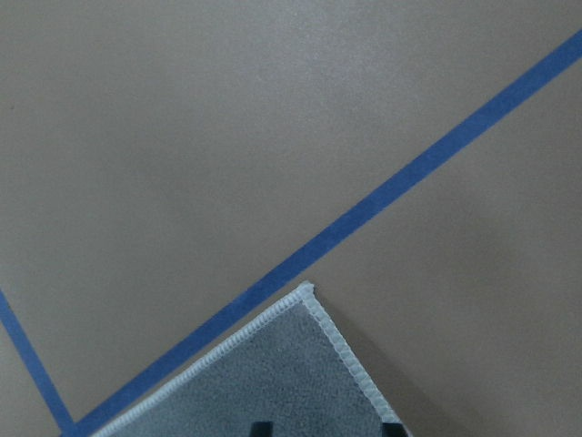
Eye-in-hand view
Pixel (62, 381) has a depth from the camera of 238 millimeters.
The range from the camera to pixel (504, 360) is 186 millimeters.
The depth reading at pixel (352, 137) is 211 millimeters.
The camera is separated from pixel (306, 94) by 219 millimeters.
